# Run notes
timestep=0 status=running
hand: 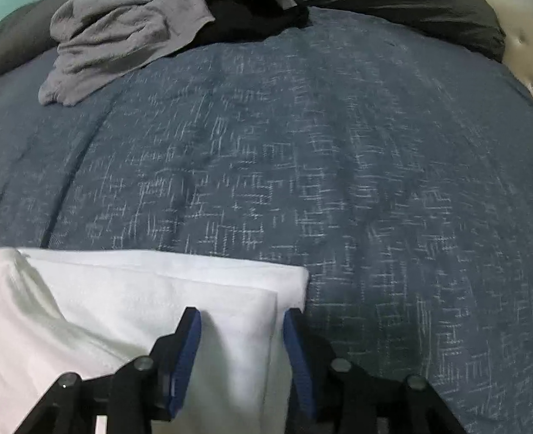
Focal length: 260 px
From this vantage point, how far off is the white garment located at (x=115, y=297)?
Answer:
11.4 cm
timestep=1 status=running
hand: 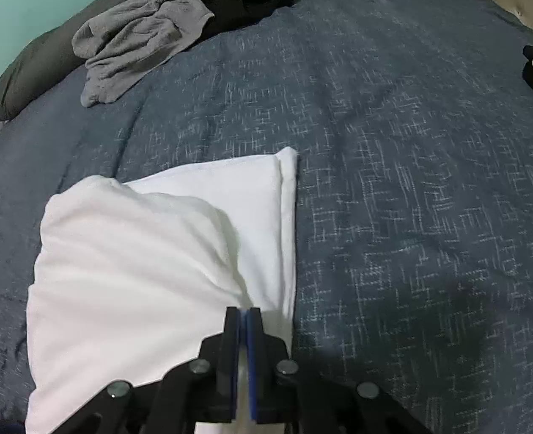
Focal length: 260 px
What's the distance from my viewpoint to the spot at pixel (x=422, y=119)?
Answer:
18.4 cm
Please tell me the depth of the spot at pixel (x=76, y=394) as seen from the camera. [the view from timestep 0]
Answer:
5.0 cm
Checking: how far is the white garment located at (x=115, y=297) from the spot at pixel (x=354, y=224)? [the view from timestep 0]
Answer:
14.3 cm
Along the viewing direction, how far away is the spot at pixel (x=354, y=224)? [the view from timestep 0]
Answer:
15.4 cm
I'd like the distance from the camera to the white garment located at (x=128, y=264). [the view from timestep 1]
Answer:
14.8 cm
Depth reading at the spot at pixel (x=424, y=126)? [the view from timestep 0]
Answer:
22.2 cm
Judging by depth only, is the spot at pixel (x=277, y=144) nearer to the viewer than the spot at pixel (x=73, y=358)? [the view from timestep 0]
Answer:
no
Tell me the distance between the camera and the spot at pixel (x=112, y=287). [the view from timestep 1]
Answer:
14.4 cm
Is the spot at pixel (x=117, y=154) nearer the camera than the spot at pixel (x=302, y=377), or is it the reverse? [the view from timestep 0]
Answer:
the spot at pixel (x=302, y=377)
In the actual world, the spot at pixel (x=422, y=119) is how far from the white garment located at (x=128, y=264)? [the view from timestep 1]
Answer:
25.2 cm
